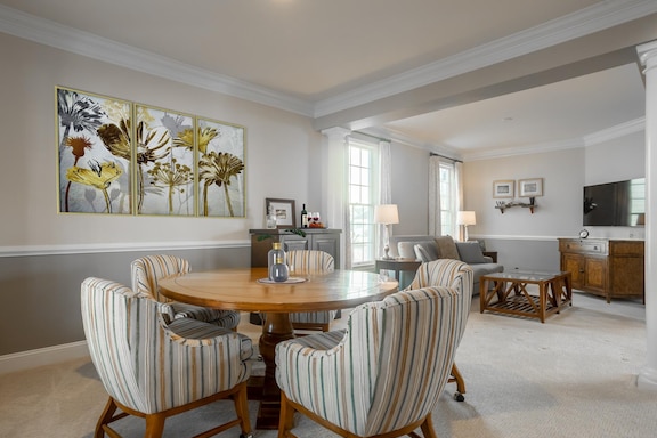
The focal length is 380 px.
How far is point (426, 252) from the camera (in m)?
5.359
